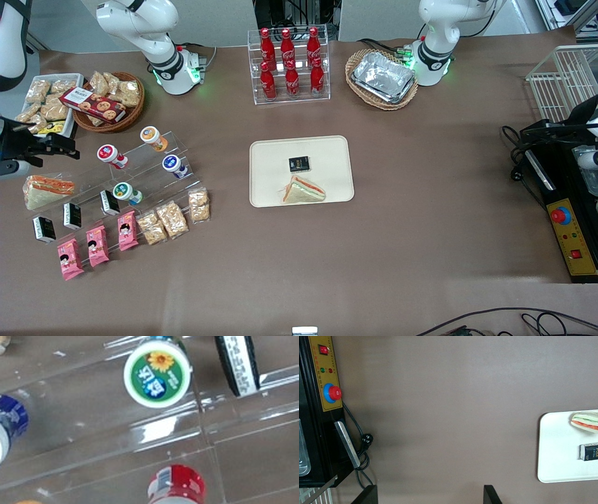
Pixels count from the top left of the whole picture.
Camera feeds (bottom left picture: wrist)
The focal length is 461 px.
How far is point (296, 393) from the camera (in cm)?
54.8
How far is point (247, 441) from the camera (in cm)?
56.2
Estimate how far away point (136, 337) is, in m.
0.539
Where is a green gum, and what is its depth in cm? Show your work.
Pixel: (157, 374)
Edge pixels: (134, 398), (183, 349)
Size in pixels = sqrt((183 - 134)^2 + (398 - 349)^2) = 69 px
Real size ≈ 5.7 cm
Depth = focal length * real size / size in pixels = 461 * 5.7 / 69 = 38.1 cm
